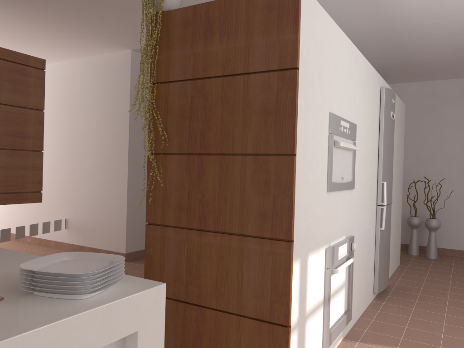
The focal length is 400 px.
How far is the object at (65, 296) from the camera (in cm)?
105.3
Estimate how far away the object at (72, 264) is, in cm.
105.2
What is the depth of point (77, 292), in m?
1.043
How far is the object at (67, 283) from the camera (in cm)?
105.3
